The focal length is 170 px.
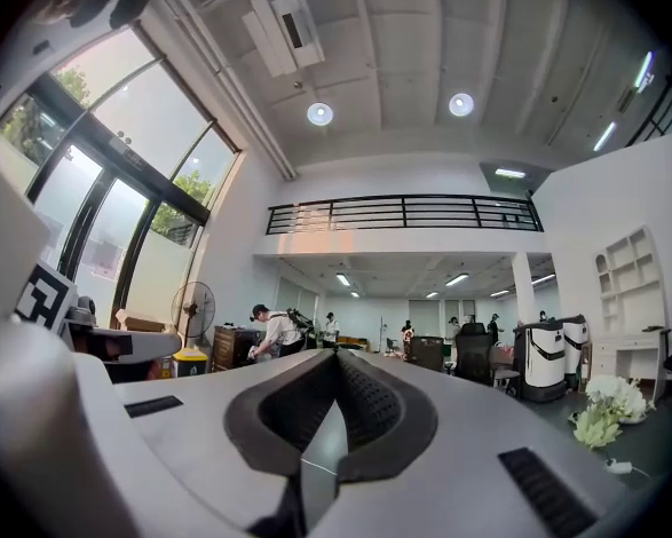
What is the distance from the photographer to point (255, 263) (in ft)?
11.940

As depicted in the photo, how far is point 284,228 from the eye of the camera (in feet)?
12.531

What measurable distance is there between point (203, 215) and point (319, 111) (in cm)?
307.2

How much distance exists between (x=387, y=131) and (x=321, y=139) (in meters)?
1.813

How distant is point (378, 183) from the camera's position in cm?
353.6

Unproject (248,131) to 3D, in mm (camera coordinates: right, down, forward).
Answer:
(-1977, -3119, 3072)

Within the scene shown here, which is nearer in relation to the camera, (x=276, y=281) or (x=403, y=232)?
(x=403, y=232)

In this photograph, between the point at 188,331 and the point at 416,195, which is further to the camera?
the point at 416,195

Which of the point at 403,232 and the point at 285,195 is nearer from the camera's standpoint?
the point at 403,232

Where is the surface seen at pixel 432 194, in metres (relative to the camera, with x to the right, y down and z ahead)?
(1.990, -1.547, 3.163)

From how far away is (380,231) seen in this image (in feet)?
9.842

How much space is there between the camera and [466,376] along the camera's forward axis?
1747 mm

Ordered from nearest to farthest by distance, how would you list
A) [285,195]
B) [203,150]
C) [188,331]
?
[188,331] < [203,150] < [285,195]

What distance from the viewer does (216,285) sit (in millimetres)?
2689

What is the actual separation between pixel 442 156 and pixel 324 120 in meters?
2.797

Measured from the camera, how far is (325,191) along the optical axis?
151.06 inches

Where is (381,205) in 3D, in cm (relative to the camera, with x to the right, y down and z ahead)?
(92.4, -128.2, 332.7)

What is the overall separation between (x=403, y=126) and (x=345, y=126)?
1.576 meters

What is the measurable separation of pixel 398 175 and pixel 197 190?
417.7 cm

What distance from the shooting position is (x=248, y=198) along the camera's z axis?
336.6 cm

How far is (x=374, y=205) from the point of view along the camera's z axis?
338.3 centimetres

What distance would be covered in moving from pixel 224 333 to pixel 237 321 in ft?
2.828

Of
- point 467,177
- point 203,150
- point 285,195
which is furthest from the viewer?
point 285,195
